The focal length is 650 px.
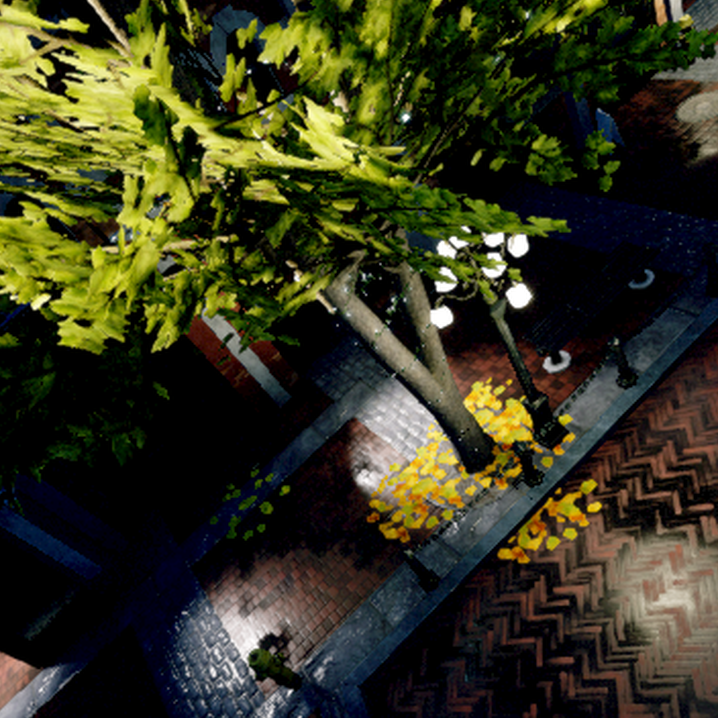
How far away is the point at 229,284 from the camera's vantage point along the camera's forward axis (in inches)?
162

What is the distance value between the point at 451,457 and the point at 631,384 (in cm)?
280

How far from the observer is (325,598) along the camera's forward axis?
9071mm

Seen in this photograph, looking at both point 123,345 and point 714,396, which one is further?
point 714,396

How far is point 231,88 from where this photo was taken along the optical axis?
3.69m

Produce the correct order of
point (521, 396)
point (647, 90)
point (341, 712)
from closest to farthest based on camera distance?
point (341, 712) → point (521, 396) → point (647, 90)

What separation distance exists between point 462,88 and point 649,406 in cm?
556

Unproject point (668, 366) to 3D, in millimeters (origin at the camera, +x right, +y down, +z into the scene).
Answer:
(4385, 125, 8960)

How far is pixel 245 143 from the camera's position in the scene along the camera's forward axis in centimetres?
357

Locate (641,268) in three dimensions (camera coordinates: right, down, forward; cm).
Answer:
(431, -134, 979)

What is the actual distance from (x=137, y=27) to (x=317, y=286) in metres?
4.14

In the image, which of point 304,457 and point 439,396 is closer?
point 439,396

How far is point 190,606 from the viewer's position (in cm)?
1020

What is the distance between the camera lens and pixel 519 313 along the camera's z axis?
11.3 metres

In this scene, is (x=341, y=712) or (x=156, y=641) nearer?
(x=341, y=712)

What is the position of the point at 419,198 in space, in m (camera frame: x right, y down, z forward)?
(0.35, -0.87, 3.70)

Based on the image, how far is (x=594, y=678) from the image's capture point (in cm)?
669

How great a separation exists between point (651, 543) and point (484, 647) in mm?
2387

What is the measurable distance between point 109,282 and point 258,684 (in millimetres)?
7329

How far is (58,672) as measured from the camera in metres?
10.6

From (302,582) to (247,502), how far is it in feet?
7.29

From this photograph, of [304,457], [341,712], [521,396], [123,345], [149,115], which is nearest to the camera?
[149,115]

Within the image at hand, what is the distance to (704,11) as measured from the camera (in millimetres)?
15518
